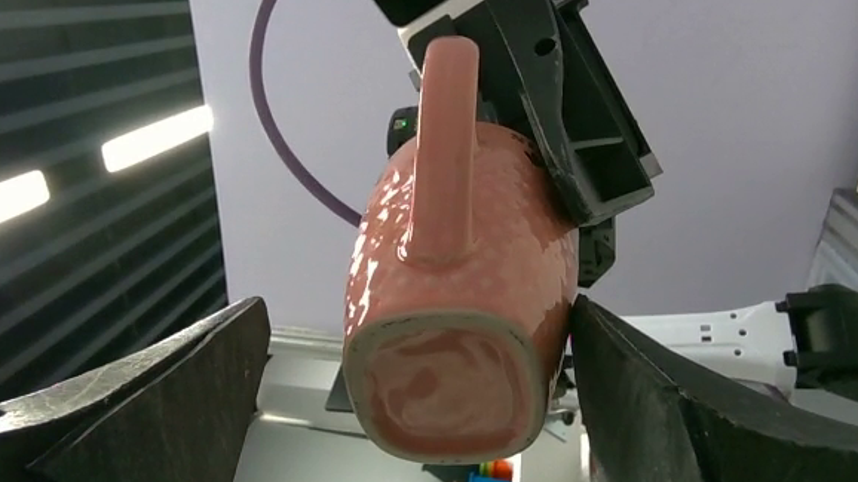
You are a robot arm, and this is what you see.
object width the mug at (463, 269) = 5.6 cm
depth at the mug at (463, 269) = 11.8 cm
